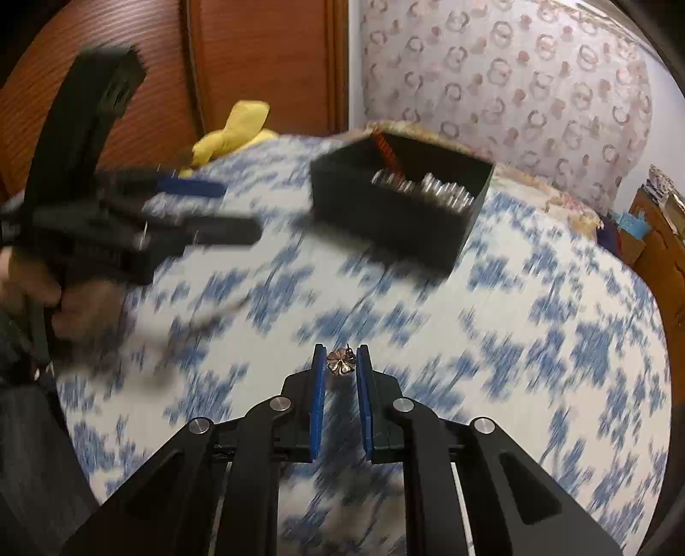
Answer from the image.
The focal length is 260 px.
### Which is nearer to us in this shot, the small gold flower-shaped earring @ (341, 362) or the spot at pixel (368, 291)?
small gold flower-shaped earring @ (341, 362)

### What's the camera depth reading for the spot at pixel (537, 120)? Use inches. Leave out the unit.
45.8

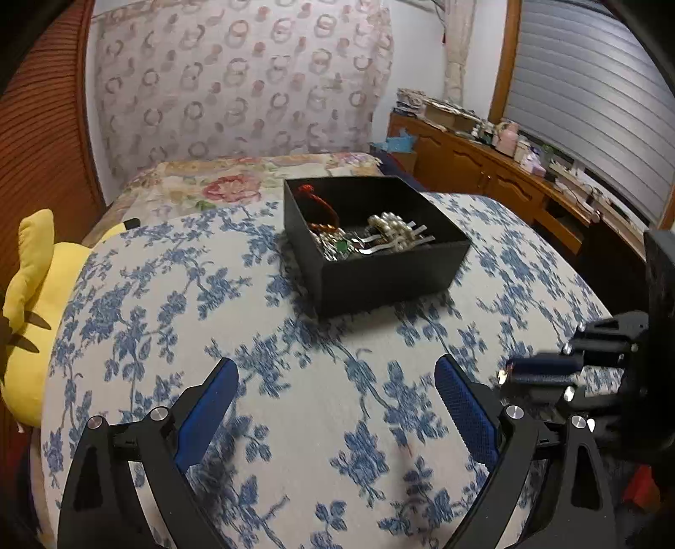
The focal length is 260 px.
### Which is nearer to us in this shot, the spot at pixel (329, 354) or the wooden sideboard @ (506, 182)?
spot at pixel (329, 354)

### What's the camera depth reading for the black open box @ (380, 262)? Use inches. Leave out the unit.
6.5

